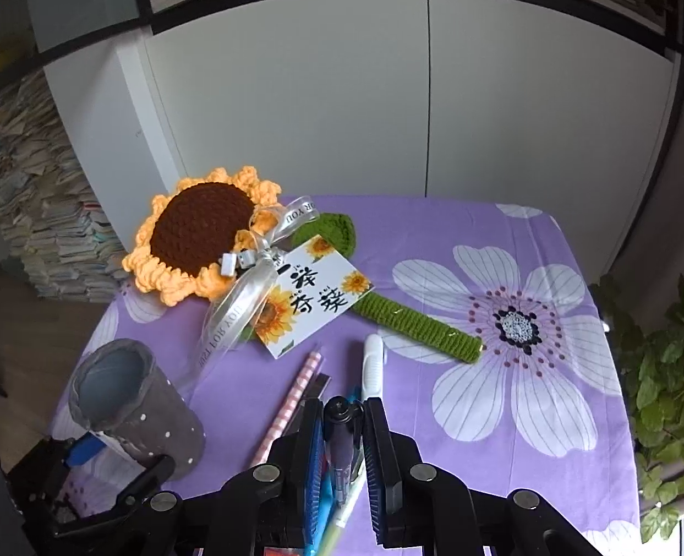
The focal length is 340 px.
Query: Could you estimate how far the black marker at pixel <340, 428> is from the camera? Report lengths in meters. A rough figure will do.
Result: 0.10 metres
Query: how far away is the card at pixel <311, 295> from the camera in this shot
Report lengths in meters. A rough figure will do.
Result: 0.30 metres
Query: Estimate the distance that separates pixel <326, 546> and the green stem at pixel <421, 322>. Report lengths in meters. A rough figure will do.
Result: 0.19 metres
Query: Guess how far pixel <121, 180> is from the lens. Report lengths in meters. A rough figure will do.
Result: 0.63 metres
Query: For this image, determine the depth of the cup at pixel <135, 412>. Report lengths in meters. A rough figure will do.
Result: 0.16 metres
